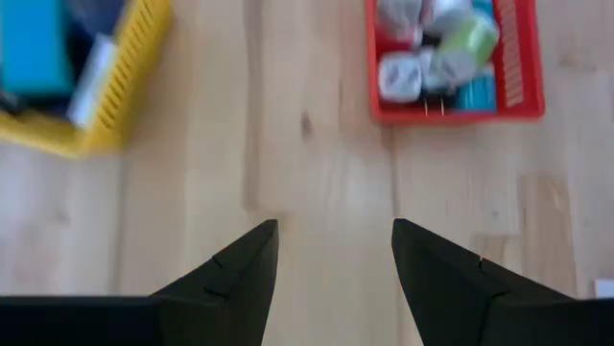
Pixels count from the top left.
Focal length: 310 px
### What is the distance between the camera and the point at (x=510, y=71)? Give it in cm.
21.3 cm from the camera.

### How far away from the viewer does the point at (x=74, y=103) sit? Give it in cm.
20.4 cm, roughly.

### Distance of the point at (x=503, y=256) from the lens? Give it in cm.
The camera is 23.9 cm from the point at (x=503, y=256).

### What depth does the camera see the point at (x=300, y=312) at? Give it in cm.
Roughly 22.8 cm from the viewpoint.

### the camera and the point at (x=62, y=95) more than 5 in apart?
yes

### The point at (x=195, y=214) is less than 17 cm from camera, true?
no

